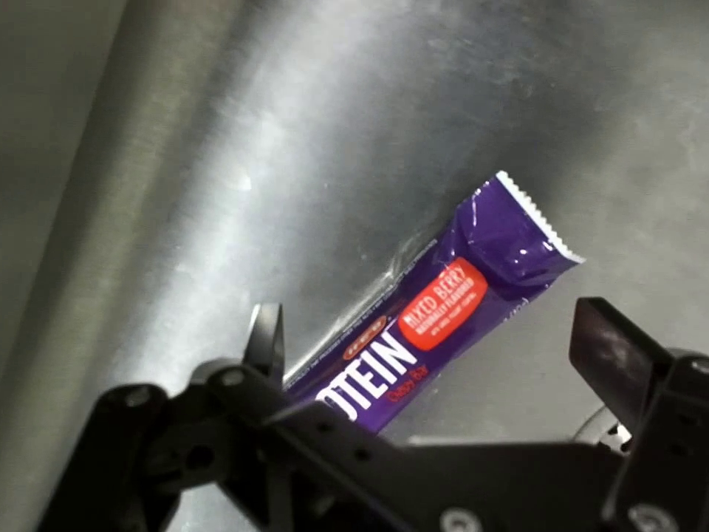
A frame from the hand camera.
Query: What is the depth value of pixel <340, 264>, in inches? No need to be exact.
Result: Its depth is about 8 in.
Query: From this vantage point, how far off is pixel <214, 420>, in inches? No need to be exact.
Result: 4 in from the camera.
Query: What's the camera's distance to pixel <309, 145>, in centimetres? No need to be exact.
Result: About 20 cm.
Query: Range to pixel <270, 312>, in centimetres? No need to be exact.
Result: It's roughly 15 cm from the lens.
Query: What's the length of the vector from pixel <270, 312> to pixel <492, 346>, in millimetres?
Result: About 115 mm apart.
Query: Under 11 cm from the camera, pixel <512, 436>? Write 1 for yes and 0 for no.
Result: 0
